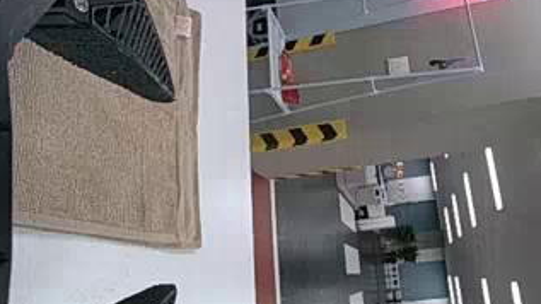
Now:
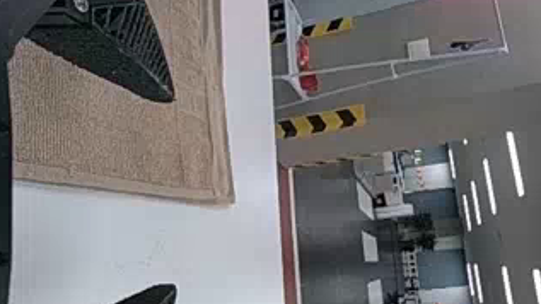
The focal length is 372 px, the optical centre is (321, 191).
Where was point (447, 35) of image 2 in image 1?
[426, 53]
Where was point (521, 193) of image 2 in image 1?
[499, 207]
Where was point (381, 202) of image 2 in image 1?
[363, 214]
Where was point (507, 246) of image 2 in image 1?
[487, 259]
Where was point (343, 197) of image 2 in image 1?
[325, 209]
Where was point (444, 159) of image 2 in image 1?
[426, 172]
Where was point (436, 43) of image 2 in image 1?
[415, 61]
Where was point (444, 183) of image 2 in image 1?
[426, 196]
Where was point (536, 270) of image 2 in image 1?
[515, 283]
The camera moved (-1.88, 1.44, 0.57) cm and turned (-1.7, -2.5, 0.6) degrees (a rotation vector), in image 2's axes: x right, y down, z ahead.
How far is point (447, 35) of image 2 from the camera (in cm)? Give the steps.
In image 1: (426, 53)
Lens distortion: small
Without the rotation = (426, 53) rotated by (1.7, 2.5, -0.6) degrees = (444, 37)
Parallax in x = 444 - 447 = -3 px, too small to triangulate
Depth ≈ 217.1 cm
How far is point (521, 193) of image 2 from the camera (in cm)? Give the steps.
In image 1: (499, 207)
Lens distortion: small
Without the rotation = (499, 207) rotated by (1.7, 2.5, -0.6) degrees = (519, 194)
Parallax in x = 519 - 521 = -2 px, too small to triangulate
Depth ≈ 597.2 cm
